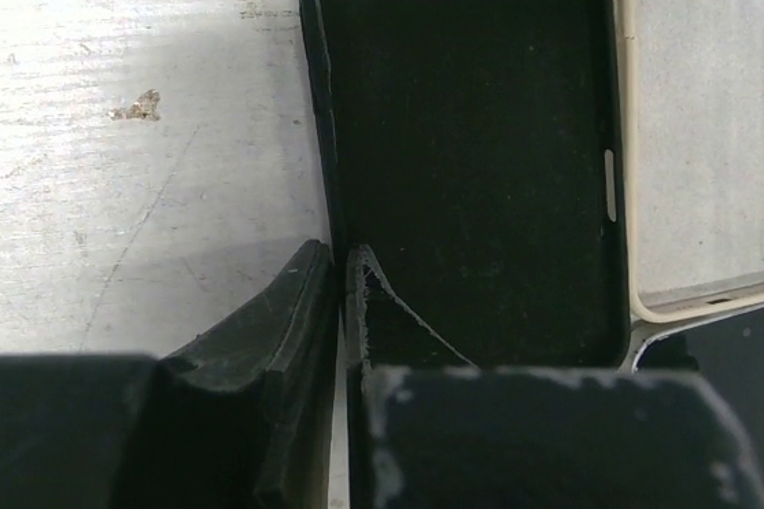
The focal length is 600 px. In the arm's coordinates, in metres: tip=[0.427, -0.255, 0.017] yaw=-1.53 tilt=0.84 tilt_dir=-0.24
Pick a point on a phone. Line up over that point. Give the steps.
Phone: at (749, 350)
Spot straight below the gripper: (336, 251)
Error right in the picture ≈ 0.133 m
Error up in the picture ≈ -0.037 m
Picture right, in the arm's axes = (cos(yaw), sin(yaw)) = (cos(-1.53), sin(-1.53)) = (0.041, -0.999)
Picture up, in the arm's axes = (-sin(yaw), cos(yaw)) = (0.999, 0.041)
Move = error right × picture right + error up × picture up = 0.133 × (0.041, -0.999) + (-0.037) × (0.999, 0.041) = (-0.032, -0.134) m
Target = tip + move = (0.427, -0.255) + (-0.032, -0.134) = (0.395, -0.389) m
Length of the move = √((-0.032)² + (-0.134)²) = 0.138 m
Already lined up (within 0.02 m)? 0.138 ≥ 0.02, so no
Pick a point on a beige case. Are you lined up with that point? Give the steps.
Beige case: at (724, 8)
Spot straight below the gripper: (336, 251)
Error right in the picture ≈ 0.119 m
Error up in the picture ≈ 0.067 m
Picture right, in the arm's axes = (cos(yaw), sin(yaw)) = (cos(-1.53), sin(-1.53)) = (0.041, -0.999)
Picture up, in the arm's axes = (-sin(yaw), cos(yaw)) = (0.999, 0.041)
Move = error right × picture right + error up × picture up = 0.119 × (0.041, -0.999) + 0.067 × (0.999, 0.041) = (0.072, -0.116) m
Target = tip + move = (0.427, -0.255) + (0.072, -0.116) = (0.499, -0.371) m
Length of the move = √(0.072² + (-0.116)²) = 0.137 m
Lined up (within 0.02 m)? 0.137 ≥ 0.02, so no
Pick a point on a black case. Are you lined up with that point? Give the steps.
Black case: at (462, 50)
Spot straight below the gripper: (336, 251)
Error right in the picture ≈ 0.032 m
Error up in the picture ≈ 0.051 m
Picture right, in the arm's axes = (cos(yaw), sin(yaw)) = (cos(-1.53), sin(-1.53)) = (0.041, -0.999)
Picture up, in the arm's axes = (-sin(yaw), cos(yaw)) = (0.999, 0.041)
Move = error right × picture right + error up × picture up = 0.032 × (0.041, -0.999) + 0.051 × (0.999, 0.041) = (0.052, -0.030) m
Target = tip + move = (0.427, -0.255) + (0.052, -0.030) = (0.479, -0.285) m
Length of the move = √(0.052² + (-0.030)²) = 0.060 m
Lined up (within 0.02 m)? 0.060 ≥ 0.02, so no
